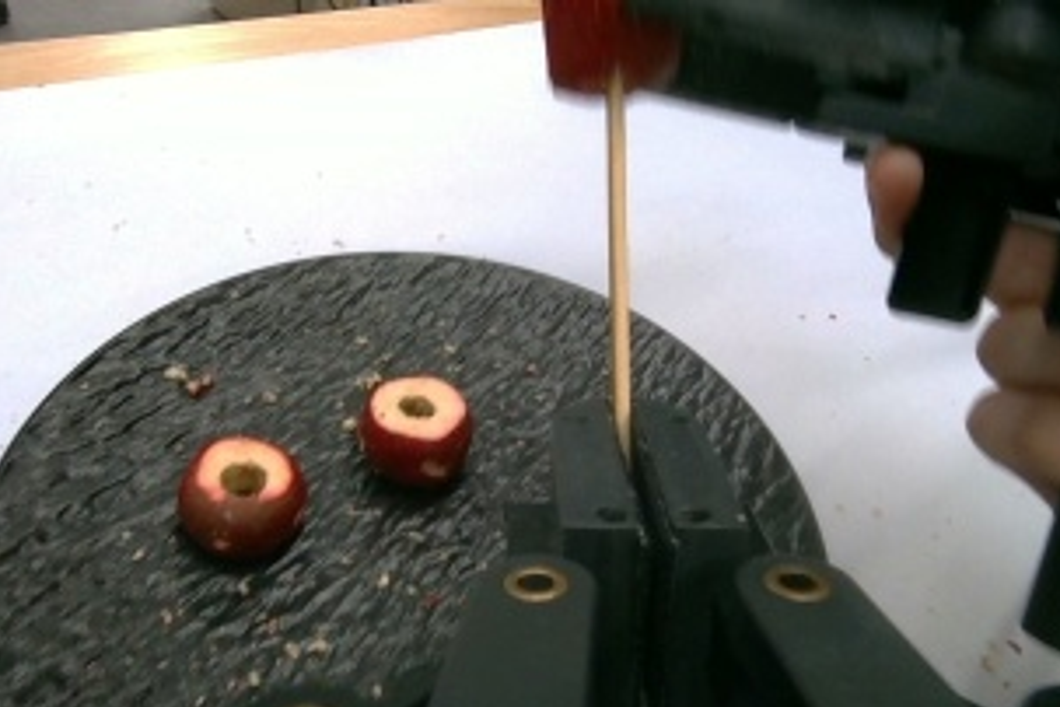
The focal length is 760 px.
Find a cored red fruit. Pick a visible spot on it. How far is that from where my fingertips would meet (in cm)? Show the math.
Where the fingertips would meet: at (604, 471), depth ≈ 11.4 cm
Cored red fruit: at (243, 488), depth ≈ 18.7 cm
Forward = object depth - fingertip depth = 18.7 - 11.4 = 7.3 cm
Right of the fingertips ≈ -8.3 cm
Down from the fingertips ≈ 0.9 cm
Distance = √(forward² + right² + down²) = √(7.3² + (-8.3)² + 0.9²) = 11.1 cm
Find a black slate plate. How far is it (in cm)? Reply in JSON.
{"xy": [124, 638], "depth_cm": 16.3}
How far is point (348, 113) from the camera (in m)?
0.372
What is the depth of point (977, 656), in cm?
21.9
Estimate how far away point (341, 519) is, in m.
0.201
